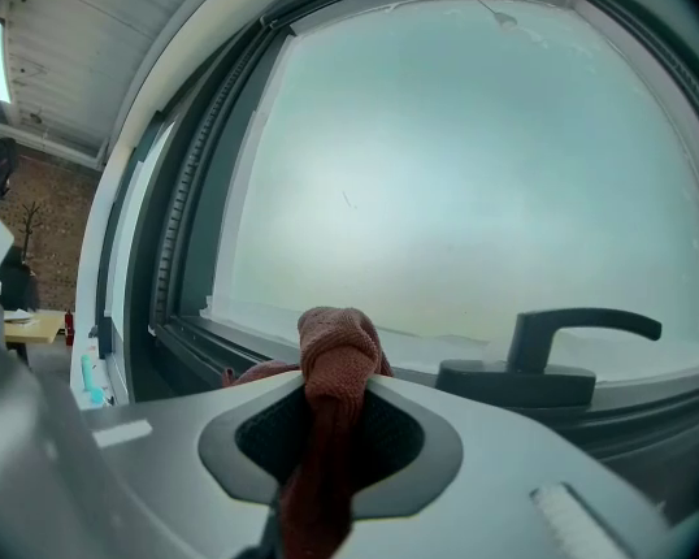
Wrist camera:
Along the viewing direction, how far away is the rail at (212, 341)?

Roughly 17.0 cm

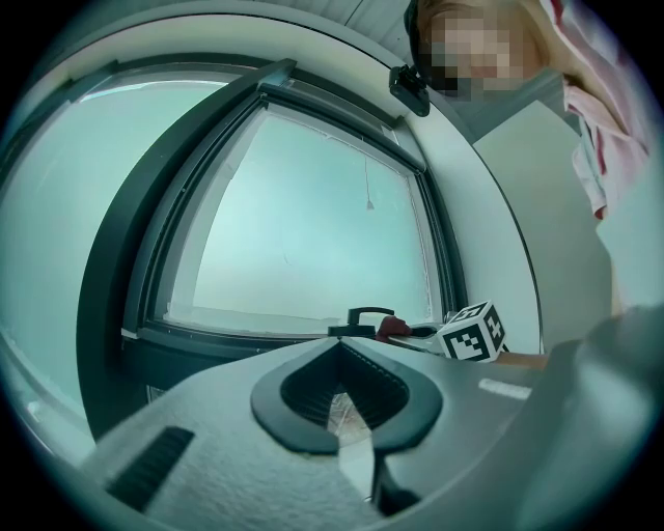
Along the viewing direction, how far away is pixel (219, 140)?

Roughly 26.4 cm

